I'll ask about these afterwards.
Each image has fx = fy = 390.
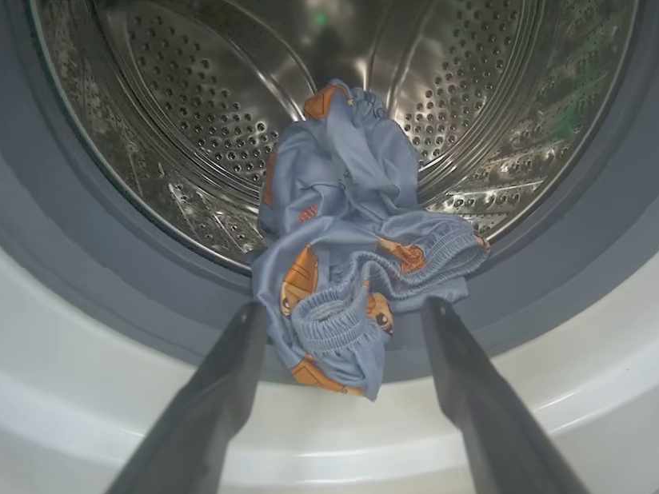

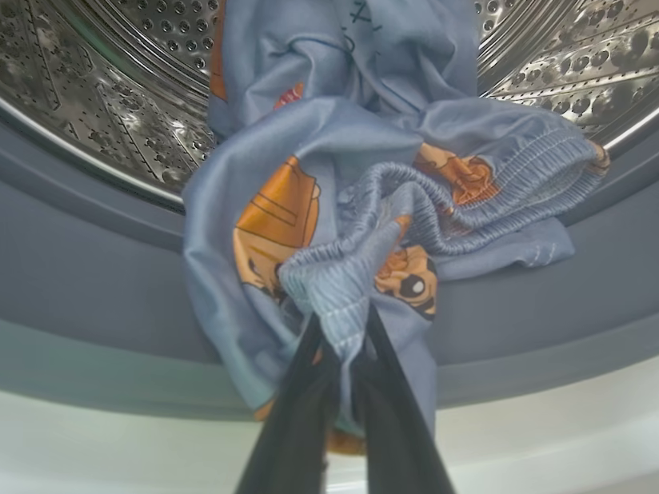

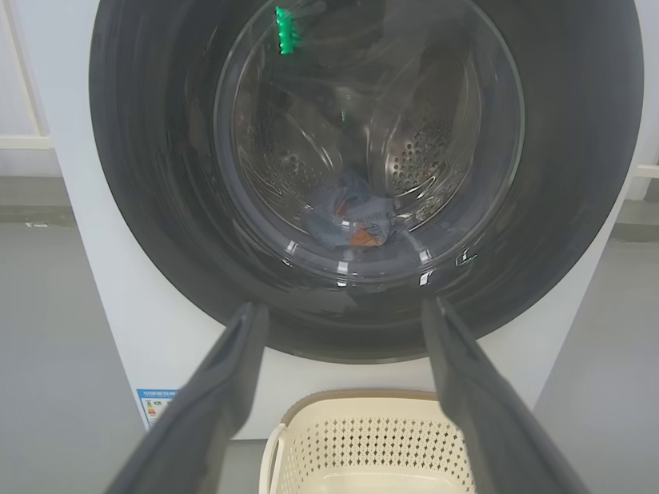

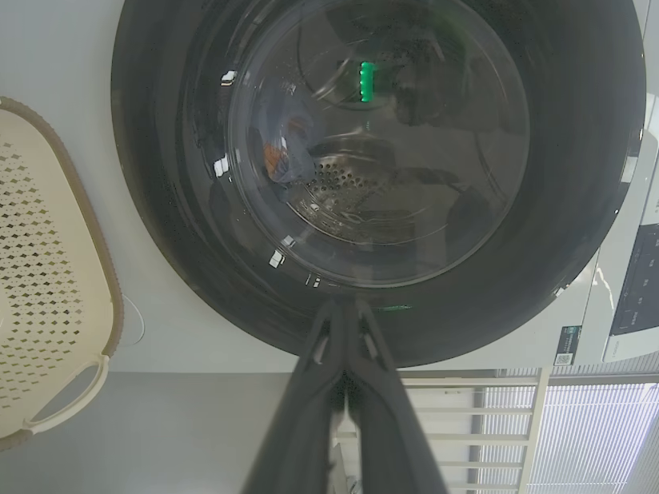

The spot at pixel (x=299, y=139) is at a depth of 40.8 centimeters.
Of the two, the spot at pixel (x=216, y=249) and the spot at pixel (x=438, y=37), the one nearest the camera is the spot at pixel (x=438, y=37).
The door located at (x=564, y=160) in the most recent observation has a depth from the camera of 34.6 centimeters.
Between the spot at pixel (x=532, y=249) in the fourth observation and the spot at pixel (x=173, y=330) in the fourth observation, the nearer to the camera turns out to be the spot at pixel (x=532, y=249) in the fourth observation.
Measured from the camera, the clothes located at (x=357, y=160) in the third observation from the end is 12.6 centimeters away.
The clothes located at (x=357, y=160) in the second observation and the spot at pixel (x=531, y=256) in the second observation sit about 7.1 centimeters from each other.
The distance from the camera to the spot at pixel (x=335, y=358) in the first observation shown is 18.9 centimeters.
